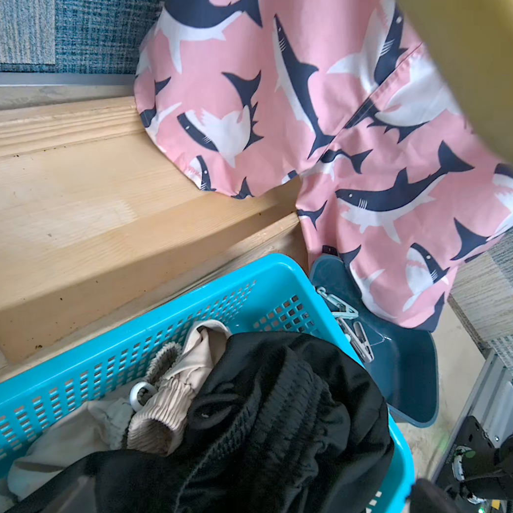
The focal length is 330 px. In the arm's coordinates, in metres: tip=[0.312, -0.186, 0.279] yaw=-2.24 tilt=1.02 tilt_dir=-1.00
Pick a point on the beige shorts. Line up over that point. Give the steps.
Beige shorts: pixel (175, 393)
Where the gripper would land: (124, 462)
Offset right in the picture: about 0.014 m
Offset up in the picture: about 0.043 m
Picture right, in the arm's axes = (cos(yaw), sin(yaw)) = (cos(-2.24), sin(-2.24)) = (-0.620, -0.784)
Picture up, in the arm's axes = (-sin(yaw), cos(yaw)) = (0.784, -0.620)
Move = offset right * picture right + offset up * picture up = 0.014 * (-0.620, -0.784) + 0.043 * (0.784, -0.620) = (0.025, -0.038) m
Goal = tip + move = (0.312, -0.186) + (0.025, -0.038) = (0.337, -0.224) m
Distance to move = sqrt(0.025^2 + (-0.038)^2) = 0.045 m
Lined up before moving (within 0.02 m)? 0.045 >= 0.02, so no
